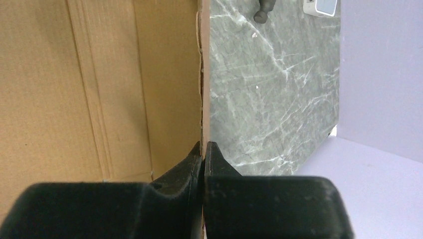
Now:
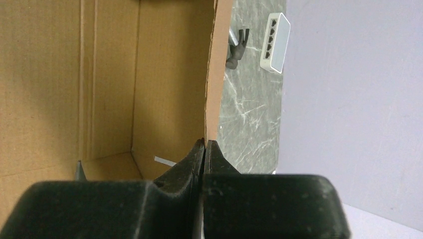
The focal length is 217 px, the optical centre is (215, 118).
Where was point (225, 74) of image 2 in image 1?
[256, 31]
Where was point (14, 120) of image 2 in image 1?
[62, 101]
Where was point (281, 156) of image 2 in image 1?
[342, 112]
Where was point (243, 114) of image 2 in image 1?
[285, 70]
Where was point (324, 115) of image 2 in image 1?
[397, 60]
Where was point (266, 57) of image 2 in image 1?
[310, 0]
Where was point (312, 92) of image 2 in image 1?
[380, 33]
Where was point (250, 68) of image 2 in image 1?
[290, 18]
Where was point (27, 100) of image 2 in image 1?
[67, 85]
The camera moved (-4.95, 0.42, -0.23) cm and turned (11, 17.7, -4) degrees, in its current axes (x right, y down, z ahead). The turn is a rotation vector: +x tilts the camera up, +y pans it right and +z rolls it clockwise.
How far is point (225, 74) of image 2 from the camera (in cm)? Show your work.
In image 1: (256, 31)
Lens distortion: small
Without the rotation = (256, 31) rotated by (-11, -17.7, 4) degrees = (192, 78)
Disparity in x = 192 - 225 = -33 px
Pixels from centre = 192 - 215 = -23 px
Depth = (focal length * move right - pixels from centre * move ahead) / disparity = (217 * (-4.95) - (-23) * (-0.23)) / (-33) = (-1074.15 - 5.29) / (-33) = -1079.44 / (-33) = 32.7 cm
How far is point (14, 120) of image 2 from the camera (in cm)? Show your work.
In image 1: (62, 101)
Lens distortion: small
Without the rotation = (62, 101) rotated by (-11, -17.7, 4) degrees = (-70, 127)
Disparity in x = -70 - 14 = -84 px
Pixels from centre = -70 - 215 = -285 px
Depth = (focal length * move right - pixels from centre * move ahead) / disparity = (217 * (-4.95) - (-285) * (-0.23)) / (-84) = (-1074.15 - 65.55) / (-84) = -1139.7 / (-84) = 13.6 cm
